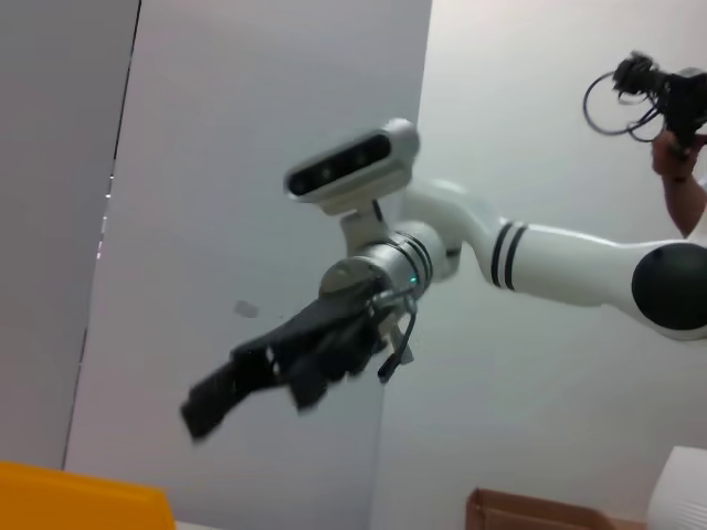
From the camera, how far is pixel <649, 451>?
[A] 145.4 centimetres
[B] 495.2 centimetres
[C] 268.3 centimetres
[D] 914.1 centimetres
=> C
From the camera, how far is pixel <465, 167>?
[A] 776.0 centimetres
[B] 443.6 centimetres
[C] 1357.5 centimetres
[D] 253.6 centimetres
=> D
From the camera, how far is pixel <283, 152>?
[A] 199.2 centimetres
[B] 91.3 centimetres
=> B
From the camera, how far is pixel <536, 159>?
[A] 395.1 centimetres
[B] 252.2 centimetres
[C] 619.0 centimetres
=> B
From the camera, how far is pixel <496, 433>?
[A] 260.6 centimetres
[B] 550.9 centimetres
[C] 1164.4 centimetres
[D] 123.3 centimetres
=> A
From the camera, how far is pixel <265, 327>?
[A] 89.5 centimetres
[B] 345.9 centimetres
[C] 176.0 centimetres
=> A
